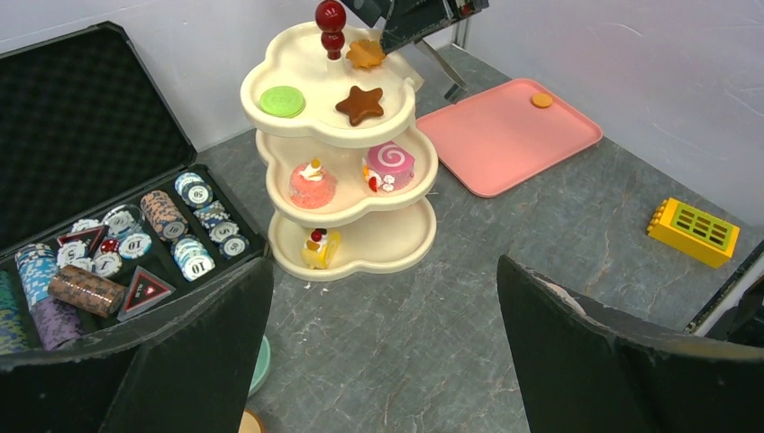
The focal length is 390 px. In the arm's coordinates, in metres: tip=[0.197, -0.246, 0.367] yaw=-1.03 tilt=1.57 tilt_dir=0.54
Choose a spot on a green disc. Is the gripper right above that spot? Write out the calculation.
Green disc: at (282, 101)
Where the gripper would land: below the picture
Offset right in the picture ≈ -0.101 m
Offset up in the picture ≈ 0.260 m
Picture right, in the arm's axes = (cos(yaw), sin(yaw)) = (cos(-1.03), sin(-1.03)) = (0.515, -0.857)
Picture up, in the arm's axes = (-sin(yaw), cos(yaw)) = (0.857, 0.515)
Move = offset right * picture right + offset up * picture up = -0.101 * (0.515, -0.857) + 0.260 * (0.857, 0.515) = (0.171, 0.220) m
Target = tip + move = (0.197, -0.246) + (0.171, 0.220) = (0.368, -0.026) m
Length of the move = sqrt(0.171^2 + 0.220^2) = 0.279 m
Lined up (within 0.02 m)? 0.279 >= 0.02, so no
